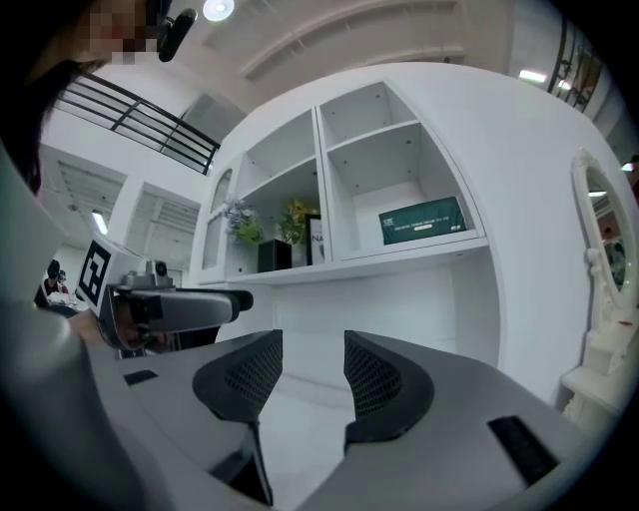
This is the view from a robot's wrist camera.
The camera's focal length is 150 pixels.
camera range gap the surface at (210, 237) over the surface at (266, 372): 21 inches
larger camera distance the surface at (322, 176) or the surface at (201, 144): The surface at (201, 144)
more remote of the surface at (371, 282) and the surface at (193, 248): The surface at (193, 248)
